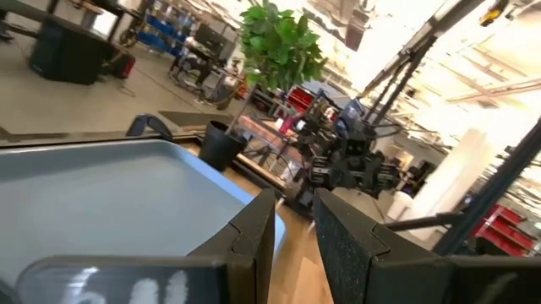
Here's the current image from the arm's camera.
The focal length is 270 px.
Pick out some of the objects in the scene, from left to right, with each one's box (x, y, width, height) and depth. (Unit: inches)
black box: [30, 16, 79, 68]; 110.2 in
black box: [103, 44, 33, 35]; 157.1 in
blue storage bin: [138, 32, 15, 13]; 181.2 in
blue storage bin: [149, 34, 11, 12]; 188.8 in
blue storage bin: [163, 23, 13, 14]; 195.0 in
computer monitor: [194, 24, 32, 32]; 201.5 in
potted green plant: [199, 0, 128, 171]; 22.7 in
black plant pot: [199, 121, 48, 50]; 27.1 in

